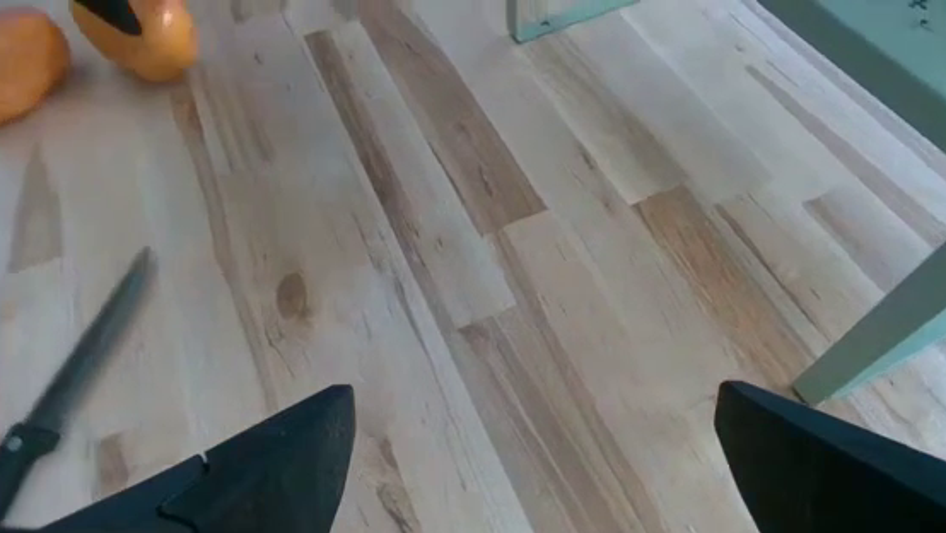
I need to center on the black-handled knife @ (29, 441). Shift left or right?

left

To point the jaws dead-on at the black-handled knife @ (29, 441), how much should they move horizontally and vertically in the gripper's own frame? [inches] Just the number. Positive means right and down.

-9.2, 3.7

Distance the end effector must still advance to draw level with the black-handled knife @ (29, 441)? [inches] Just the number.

4.9

